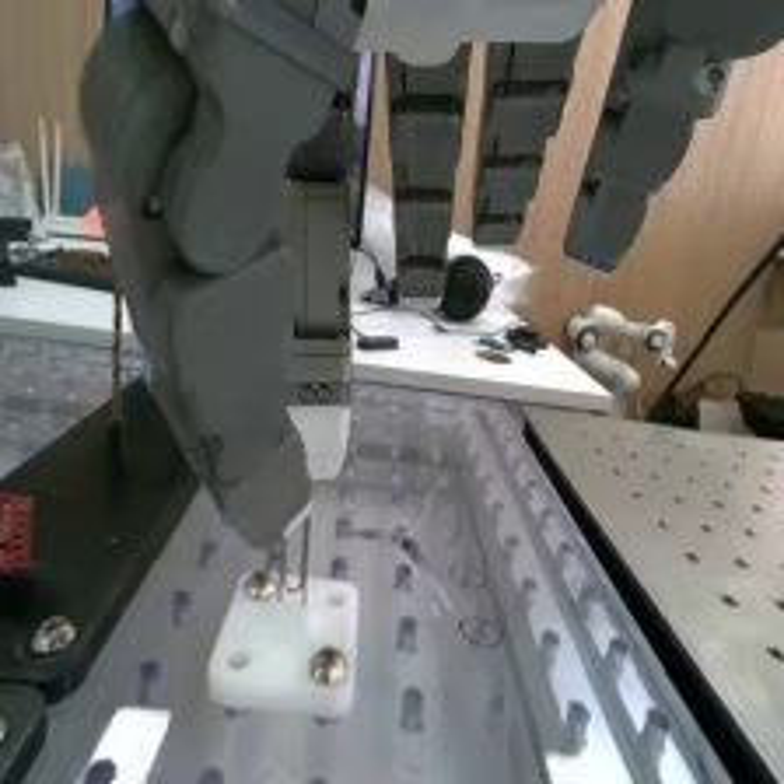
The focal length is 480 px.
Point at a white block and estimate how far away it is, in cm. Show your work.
Position in the image: (264, 656)
Endpoints: (220, 642), (356, 649)
Size in pixels = sqrt((356 - 220)^2 + (649 - 642)^2) = 136 px
Physical size: about 3.8 cm
Depth = focal length * physical size / size in pixels = 480 * 3.8 / 136 = 13.4 cm
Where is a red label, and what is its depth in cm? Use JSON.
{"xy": [15, 509], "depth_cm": 13.6}
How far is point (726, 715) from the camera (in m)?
0.152
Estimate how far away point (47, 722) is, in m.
0.113
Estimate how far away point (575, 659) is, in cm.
16.0
